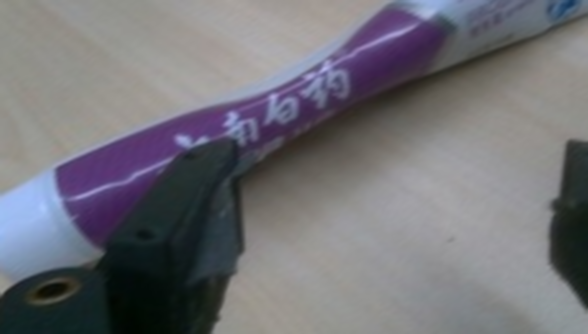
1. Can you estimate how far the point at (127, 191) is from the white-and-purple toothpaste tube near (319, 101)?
approximately 5.3 cm
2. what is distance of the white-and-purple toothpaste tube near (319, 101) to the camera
approximately 14.5 cm
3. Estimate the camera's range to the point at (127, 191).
approximately 14.4 cm
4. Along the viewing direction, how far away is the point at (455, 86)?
approximately 17.1 cm
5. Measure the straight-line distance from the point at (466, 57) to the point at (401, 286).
approximately 7.0 cm
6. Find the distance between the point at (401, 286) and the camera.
approximately 14.7 cm
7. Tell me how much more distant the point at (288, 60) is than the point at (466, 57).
approximately 2.9 cm
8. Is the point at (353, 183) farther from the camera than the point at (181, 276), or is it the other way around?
the point at (353, 183)
